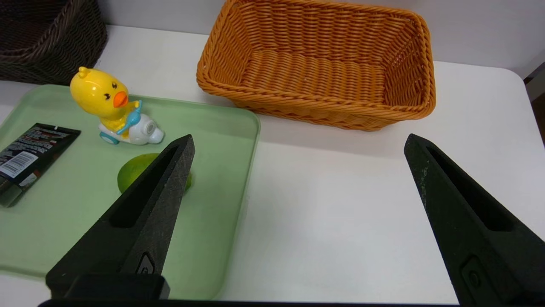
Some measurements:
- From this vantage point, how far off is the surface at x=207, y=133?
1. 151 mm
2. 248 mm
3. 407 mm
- 3
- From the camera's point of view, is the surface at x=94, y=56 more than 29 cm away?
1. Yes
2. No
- 1
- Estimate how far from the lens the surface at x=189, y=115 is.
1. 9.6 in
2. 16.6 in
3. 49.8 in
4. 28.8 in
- 2
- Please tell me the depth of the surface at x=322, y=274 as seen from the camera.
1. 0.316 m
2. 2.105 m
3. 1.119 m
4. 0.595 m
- 1
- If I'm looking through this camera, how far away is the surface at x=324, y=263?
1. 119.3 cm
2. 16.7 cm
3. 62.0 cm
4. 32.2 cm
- 4
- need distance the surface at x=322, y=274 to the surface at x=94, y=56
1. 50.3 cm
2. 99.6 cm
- 1
